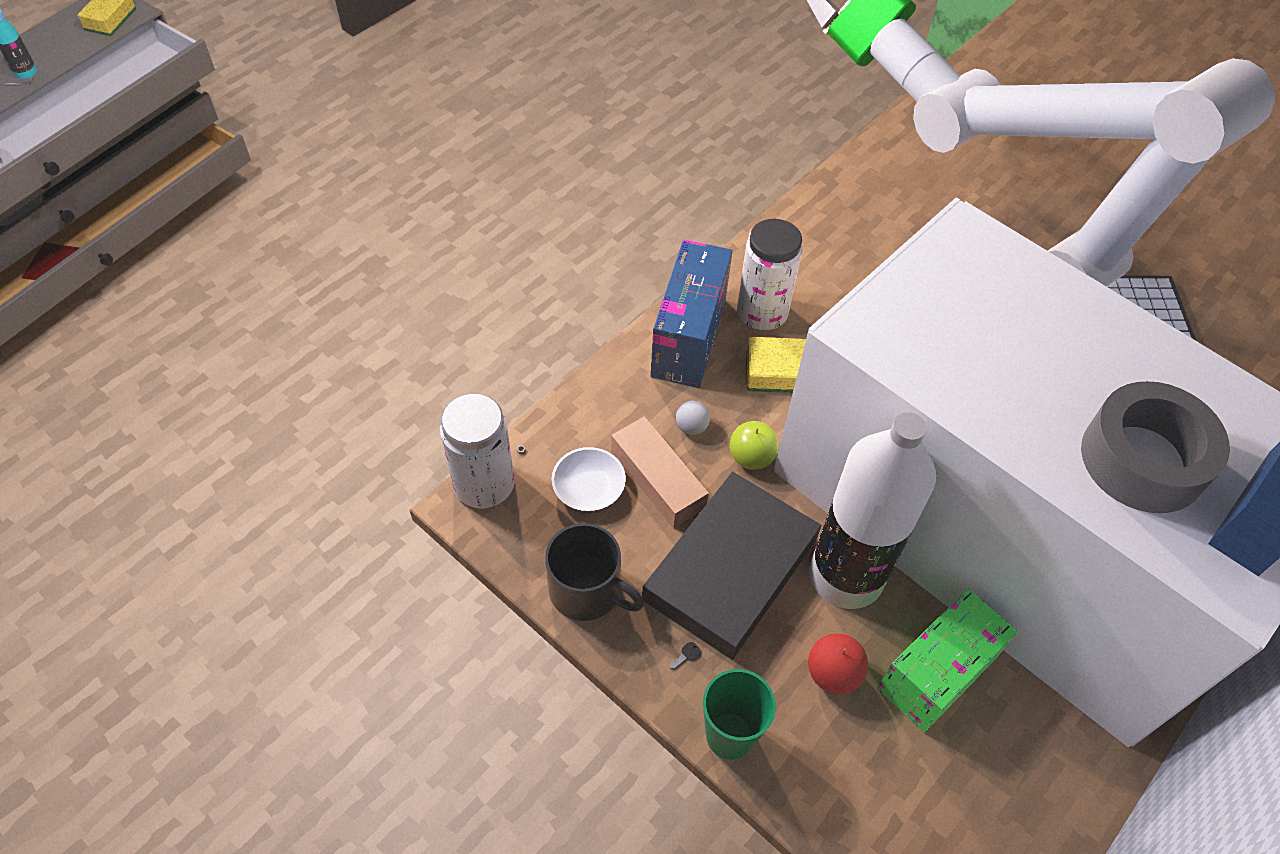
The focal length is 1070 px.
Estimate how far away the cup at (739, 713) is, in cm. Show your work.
True size ≈ 8.7 cm
Opposite edges: (739, 669), (739, 757)
Size in pixels = 757 - 669 = 88 px
Distance from the camera = focal length · true size / size in pixels = 1070 · 8.7 / 88 = 105.8 cm
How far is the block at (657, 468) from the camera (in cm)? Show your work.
True size ≈ 13.8 cm
Opposite edges: (625, 428), (694, 514)
Size in pixels = √((694 - 625)² + (514 - 428)²) = 110 px
Distance from the camera = focal length · true size / size in pixels = 1070 · 13.8 / 110 = 134.2 cm
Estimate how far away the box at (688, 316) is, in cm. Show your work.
True size ≈ 18.4 cm
Opposite edges: (669, 381), (709, 245)
Size in pixels = √((709 - 669)² + (381 - 245)²) = 142 px
Distance from the camera = focal length · true size / size in pixels = 1070 · 18.4 / 142 = 138.6 cm
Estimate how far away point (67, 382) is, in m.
2.354
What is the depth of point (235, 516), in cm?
218.1
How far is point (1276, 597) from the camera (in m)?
0.940
